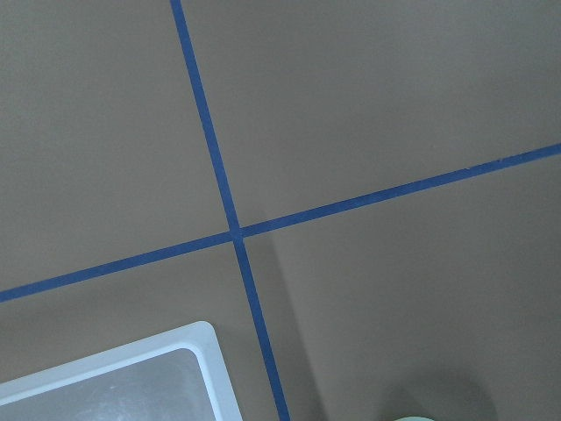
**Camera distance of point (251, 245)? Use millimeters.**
394 mm

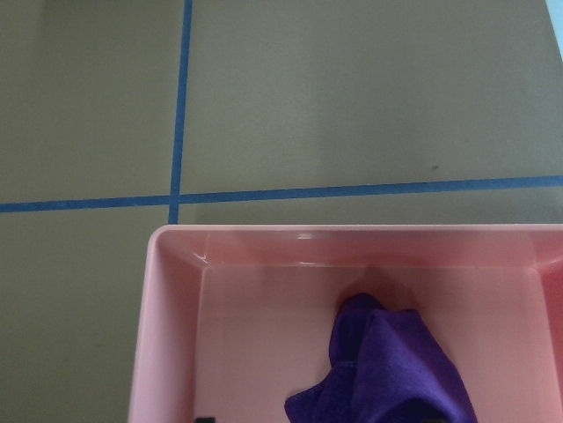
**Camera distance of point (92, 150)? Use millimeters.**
443 mm

